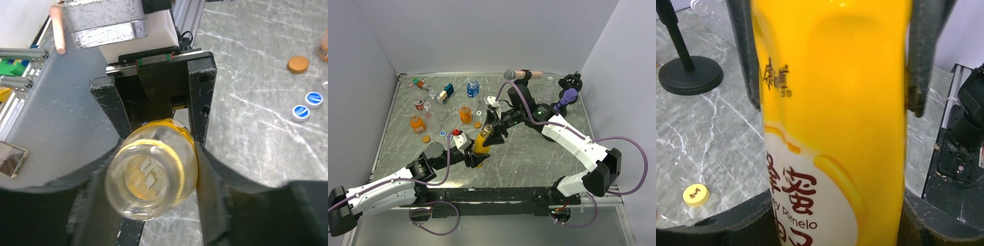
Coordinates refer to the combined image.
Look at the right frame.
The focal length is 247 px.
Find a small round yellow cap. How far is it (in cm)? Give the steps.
Location: (695, 196)
Endpoints: (696, 184), (696, 206)
Apparent size = 206 − 184 = 22 px
Actual size ≈ 3.1 cm
Distance from the camera = focal length × actual size ÷ apparent size = 247 × 3.1 ÷ 22 = 34.8 cm
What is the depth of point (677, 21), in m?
0.41
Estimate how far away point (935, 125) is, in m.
0.51
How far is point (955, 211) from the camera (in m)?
0.39
